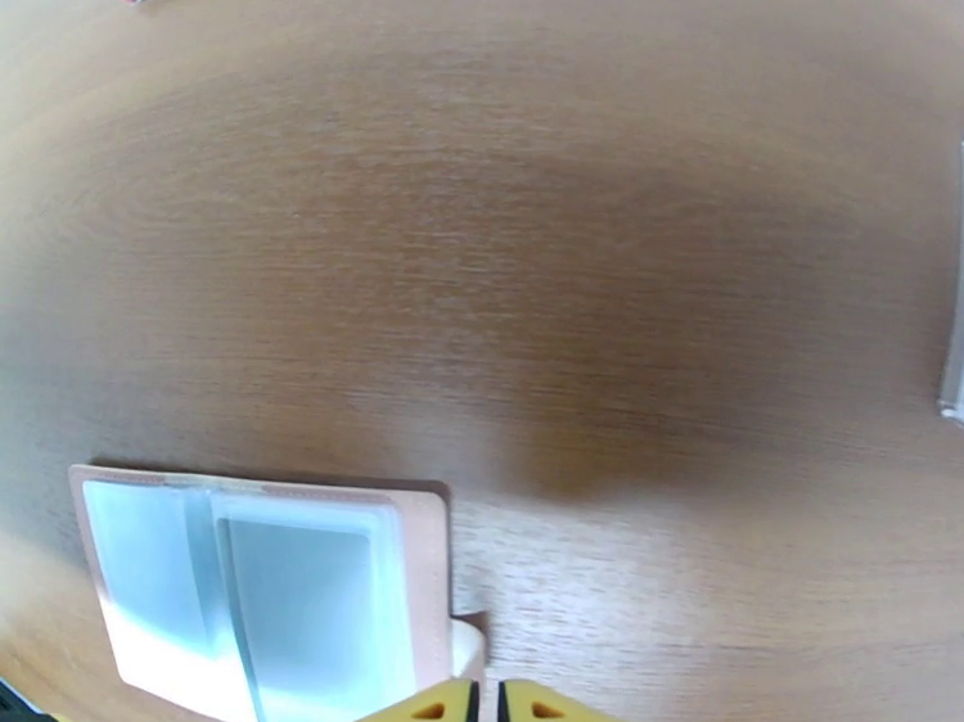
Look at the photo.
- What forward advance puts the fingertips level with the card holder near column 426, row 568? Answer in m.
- 0.06 meters.
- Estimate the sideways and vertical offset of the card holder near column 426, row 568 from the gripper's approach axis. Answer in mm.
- Left 25 millimeters / down 24 millimeters.
